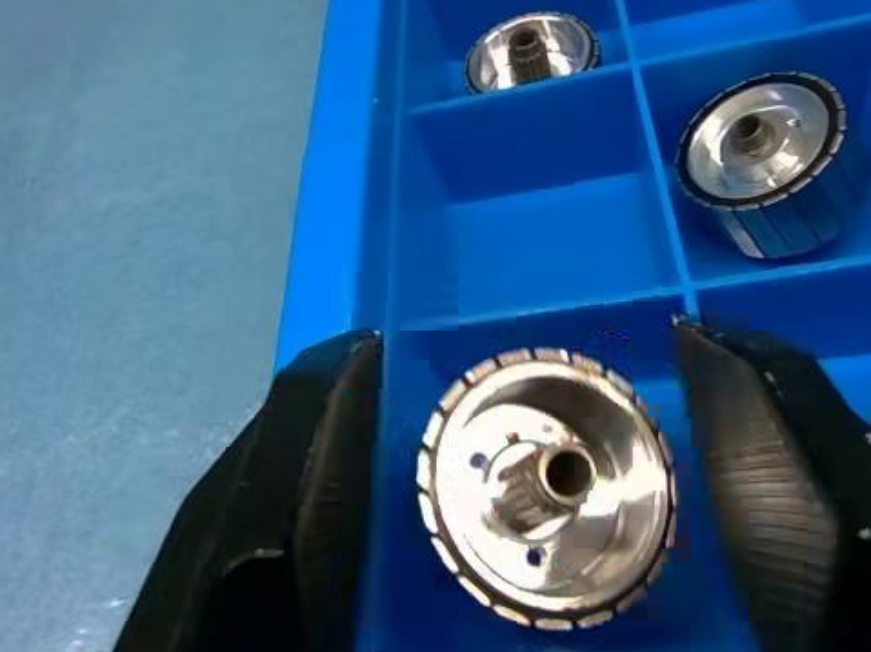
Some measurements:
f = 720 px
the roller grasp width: 3.8 cm
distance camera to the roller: 10.5 cm
